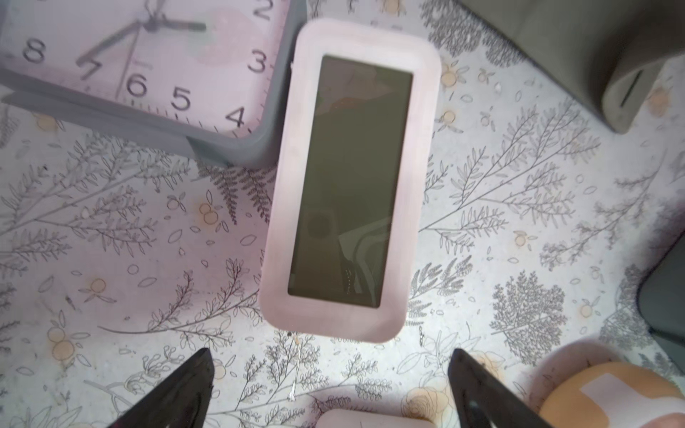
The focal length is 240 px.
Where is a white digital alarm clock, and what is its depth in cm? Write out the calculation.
Position in the image: (365, 81)
Opposite edges: (278, 170), (423, 191)
Apparent size = sqrt((423 - 278)^2 + (191 - 170)^2) = 147 px
Real size: about 6.7 cm
Distance from the camera = focal length * real size / apparent size = 240 * 6.7 / 147 = 10.9 cm
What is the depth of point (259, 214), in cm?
15.2
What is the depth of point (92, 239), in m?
0.144
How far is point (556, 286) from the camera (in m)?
0.170
